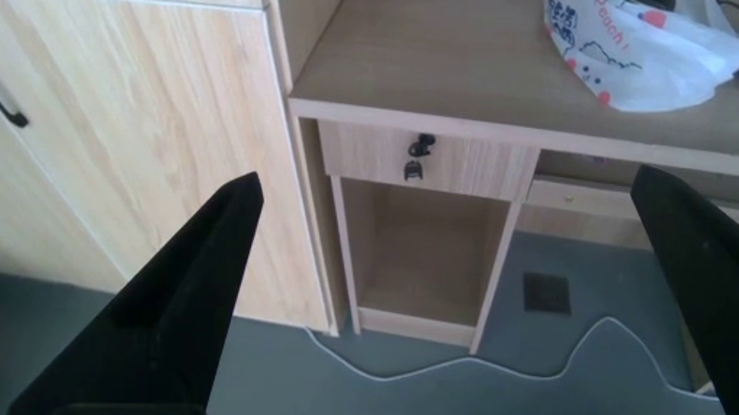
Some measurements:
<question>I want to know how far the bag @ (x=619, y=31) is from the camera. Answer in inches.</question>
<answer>19.9 inches</answer>
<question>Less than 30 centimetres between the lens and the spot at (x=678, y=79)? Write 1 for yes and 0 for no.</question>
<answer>0</answer>
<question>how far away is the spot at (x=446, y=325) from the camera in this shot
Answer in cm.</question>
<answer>92.3 centimetres</answer>
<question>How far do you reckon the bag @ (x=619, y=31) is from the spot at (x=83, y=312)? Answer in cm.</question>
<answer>112.1 centimetres</answer>
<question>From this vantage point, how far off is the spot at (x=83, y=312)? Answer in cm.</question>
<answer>105.4 centimetres</answer>
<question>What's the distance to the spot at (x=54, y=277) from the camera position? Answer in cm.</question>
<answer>101.7 centimetres</answer>
